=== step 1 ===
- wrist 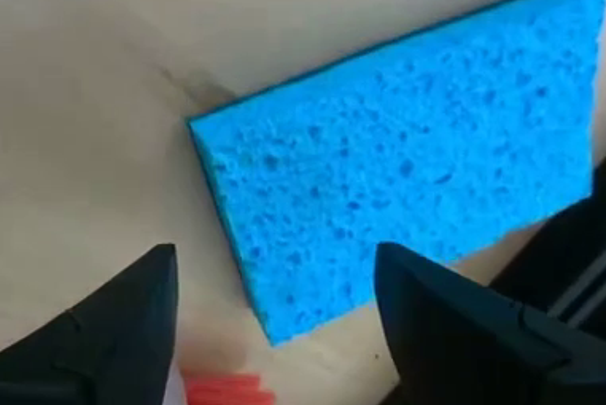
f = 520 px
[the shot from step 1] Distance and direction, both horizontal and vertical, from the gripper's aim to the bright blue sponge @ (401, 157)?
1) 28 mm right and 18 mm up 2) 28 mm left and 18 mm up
1
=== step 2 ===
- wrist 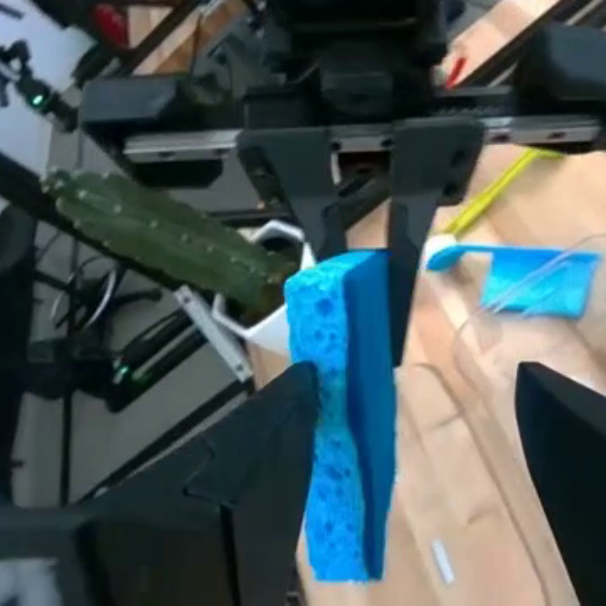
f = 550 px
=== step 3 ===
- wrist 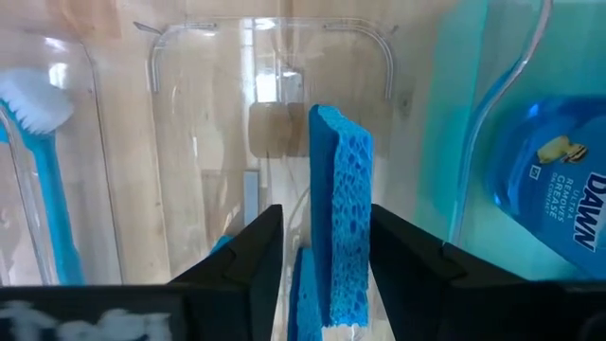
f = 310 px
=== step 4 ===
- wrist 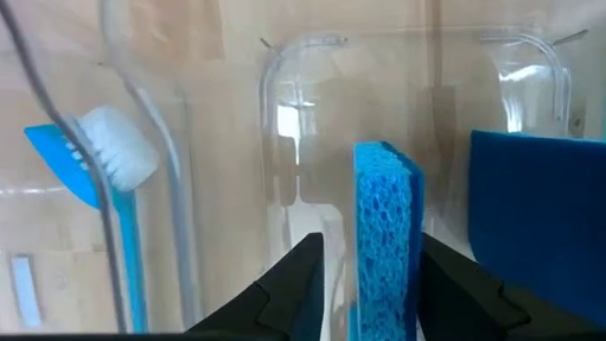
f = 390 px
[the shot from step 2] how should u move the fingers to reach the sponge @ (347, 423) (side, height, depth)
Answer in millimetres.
16 mm left, 5 mm down and 4 mm back
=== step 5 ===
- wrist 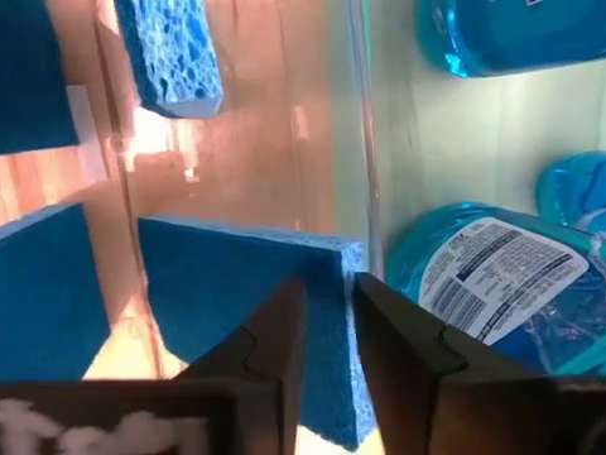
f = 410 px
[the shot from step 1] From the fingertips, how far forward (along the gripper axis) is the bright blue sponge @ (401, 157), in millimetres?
21 mm
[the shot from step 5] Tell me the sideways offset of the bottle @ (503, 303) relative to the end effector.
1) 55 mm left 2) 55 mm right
2
